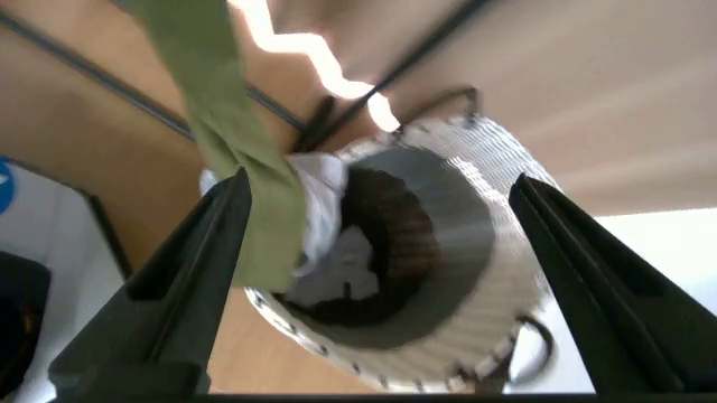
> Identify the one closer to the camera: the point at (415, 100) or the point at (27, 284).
The point at (27, 284) is closest.
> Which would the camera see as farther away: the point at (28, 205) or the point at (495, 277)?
It would be the point at (495, 277).
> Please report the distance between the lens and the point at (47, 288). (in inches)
Its depth is about 17 in.
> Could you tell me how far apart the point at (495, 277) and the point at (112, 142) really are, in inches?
roughly 30 in
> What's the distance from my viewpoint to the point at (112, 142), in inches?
Around 27 in.
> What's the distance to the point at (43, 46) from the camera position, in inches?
Depth: 26 in.
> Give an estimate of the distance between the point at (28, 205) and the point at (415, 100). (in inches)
30 in or so.
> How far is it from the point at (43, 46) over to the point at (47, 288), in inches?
Around 20 in.
